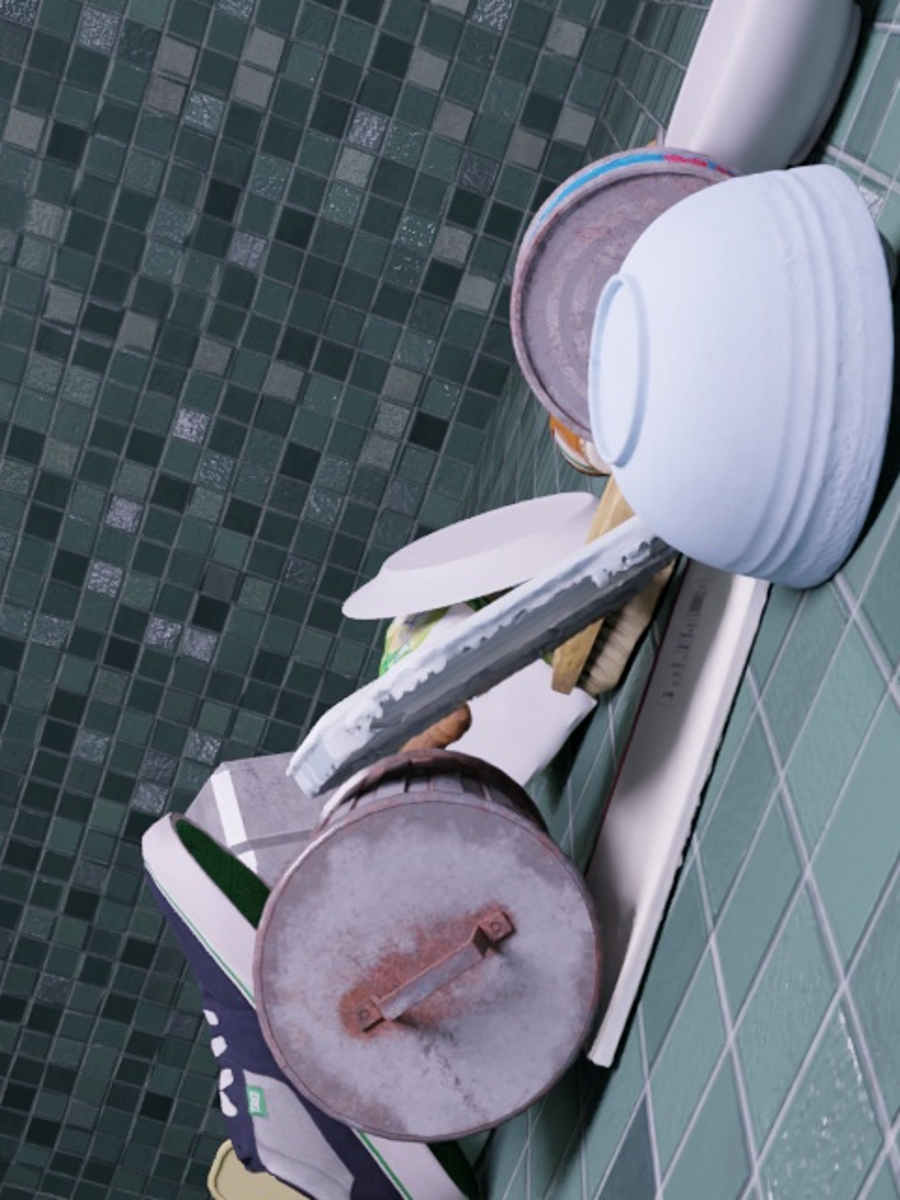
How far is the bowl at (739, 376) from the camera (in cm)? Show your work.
Endpoints: (800, 166), (798, 589)
Physical size ≈ 15.0 cm
Apparent size = √((800 − 798)² + (589 − 166)²) = 423 px
Focal length ≈ 1710 px
Depth = focal length × physical size / apparent size = 1710 × 15.0 / 423 = 60.6 cm
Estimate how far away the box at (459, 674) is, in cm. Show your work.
Endpoints: (287, 776), (660, 538)
Physical size ≈ 19.0 cm
Apparent size = √((660 − 287)² + (776 − 538)²) = 442 px
Depth = focal length × physical size / apparent size = 1710 × 19.0 / 442 = 73.5 cm
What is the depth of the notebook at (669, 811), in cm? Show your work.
Endpoints: (743, 577), (589, 1058)
Physical size ≈ 21.5 cm
Apparent size = √((743 − 589)² + (1058 − 577)²) = 505 px
Depth = focal length × physical size / apparent size = 1710 × 21.5 / 505 = 72.8 cm
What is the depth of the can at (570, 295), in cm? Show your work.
Endpoints: (695, 152), (549, 413)
Physical size ≈ 13.1 cm
Apparent size = √((695 − 549)² + (413 − 152)²) = 299 px
Depth = focal length × physical size / apparent size = 1710 × 13.1 / 299 = 74.9 cm
